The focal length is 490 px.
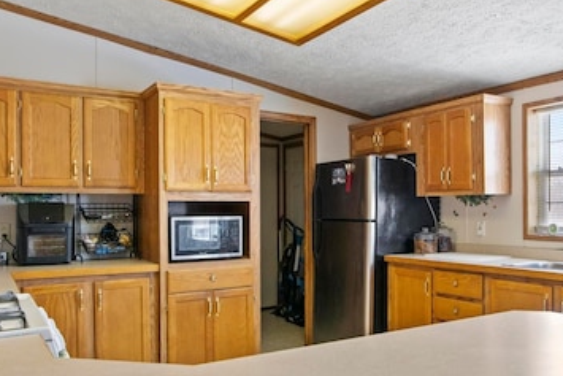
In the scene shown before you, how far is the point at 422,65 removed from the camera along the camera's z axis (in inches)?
139

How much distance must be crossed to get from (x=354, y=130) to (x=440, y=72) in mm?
1230

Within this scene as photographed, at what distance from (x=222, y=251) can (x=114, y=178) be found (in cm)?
93

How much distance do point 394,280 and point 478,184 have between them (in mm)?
948

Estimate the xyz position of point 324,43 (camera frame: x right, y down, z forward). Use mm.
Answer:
(299, -998, 3405)

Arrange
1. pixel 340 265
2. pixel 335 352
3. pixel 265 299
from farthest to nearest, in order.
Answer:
pixel 265 299 > pixel 340 265 > pixel 335 352

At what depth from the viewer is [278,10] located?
2600 mm

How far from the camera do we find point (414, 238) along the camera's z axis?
4.00 meters

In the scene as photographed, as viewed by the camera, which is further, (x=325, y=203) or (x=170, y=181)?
(x=325, y=203)

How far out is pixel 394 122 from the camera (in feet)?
13.8

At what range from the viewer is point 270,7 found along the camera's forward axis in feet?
8.39

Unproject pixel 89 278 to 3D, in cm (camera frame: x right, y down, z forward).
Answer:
(-123, 58, 318)

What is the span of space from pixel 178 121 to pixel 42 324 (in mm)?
2040

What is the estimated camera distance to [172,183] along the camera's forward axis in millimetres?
3404

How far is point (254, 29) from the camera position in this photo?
9.28 ft

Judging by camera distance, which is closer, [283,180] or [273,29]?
[273,29]

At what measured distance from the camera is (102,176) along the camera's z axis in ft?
11.5

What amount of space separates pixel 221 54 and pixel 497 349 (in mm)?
3224

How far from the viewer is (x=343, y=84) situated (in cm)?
411

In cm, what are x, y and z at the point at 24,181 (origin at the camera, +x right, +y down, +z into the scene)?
(-170, -4, 330)

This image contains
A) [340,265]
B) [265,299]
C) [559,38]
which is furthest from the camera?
[265,299]

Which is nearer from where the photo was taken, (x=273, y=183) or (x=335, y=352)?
(x=335, y=352)

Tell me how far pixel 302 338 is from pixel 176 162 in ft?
7.42
